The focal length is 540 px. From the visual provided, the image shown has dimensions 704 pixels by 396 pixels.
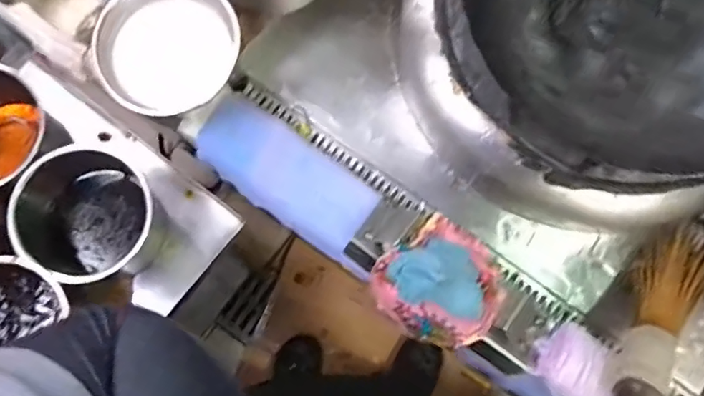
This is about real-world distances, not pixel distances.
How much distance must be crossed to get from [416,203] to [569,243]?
0.215 meters

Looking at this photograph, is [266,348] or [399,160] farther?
[266,348]

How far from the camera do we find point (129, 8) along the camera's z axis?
2.110 feet

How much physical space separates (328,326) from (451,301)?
2.929 feet

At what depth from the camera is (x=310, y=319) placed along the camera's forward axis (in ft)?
4.765

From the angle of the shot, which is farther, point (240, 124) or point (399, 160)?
point (399, 160)

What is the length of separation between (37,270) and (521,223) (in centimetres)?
61.3

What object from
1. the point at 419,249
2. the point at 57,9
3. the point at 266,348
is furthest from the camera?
the point at 266,348

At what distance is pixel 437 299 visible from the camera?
60.4 centimetres

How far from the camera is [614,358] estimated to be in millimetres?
614

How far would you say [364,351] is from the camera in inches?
56.90

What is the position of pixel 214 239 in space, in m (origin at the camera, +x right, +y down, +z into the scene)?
(-0.182, 0.055, 0.700)

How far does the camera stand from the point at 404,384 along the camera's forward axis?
1.422 meters

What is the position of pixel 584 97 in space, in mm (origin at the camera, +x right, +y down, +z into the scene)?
(273, -118, 661)

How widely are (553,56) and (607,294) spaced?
0.325 metres

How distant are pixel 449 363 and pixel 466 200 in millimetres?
817

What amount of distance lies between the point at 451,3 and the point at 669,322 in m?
0.460

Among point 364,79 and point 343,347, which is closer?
point 364,79

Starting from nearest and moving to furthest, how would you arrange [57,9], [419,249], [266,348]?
[419,249]
[57,9]
[266,348]

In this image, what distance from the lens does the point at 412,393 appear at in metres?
1.415

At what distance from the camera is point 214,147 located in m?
0.697

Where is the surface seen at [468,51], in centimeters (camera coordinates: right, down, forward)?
(13.8, -17.6, 66.5)

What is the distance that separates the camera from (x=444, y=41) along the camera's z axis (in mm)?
691
